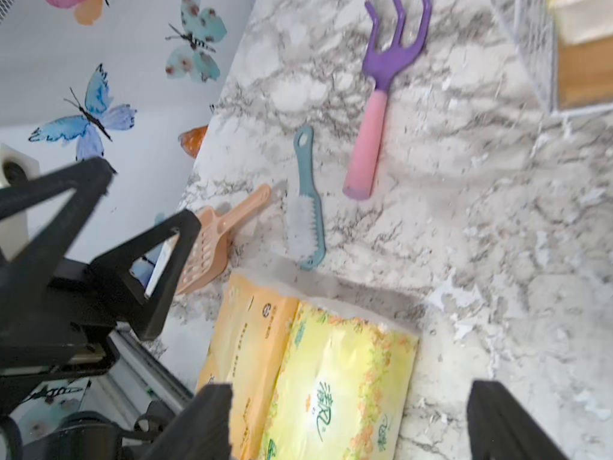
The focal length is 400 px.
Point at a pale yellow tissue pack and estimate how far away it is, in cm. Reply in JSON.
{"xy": [350, 354], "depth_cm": 27.0}
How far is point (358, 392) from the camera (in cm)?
25.9
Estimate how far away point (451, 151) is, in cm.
33.5
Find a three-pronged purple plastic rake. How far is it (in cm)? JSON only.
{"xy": [390, 60], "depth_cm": 40.8}
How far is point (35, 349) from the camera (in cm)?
17.3
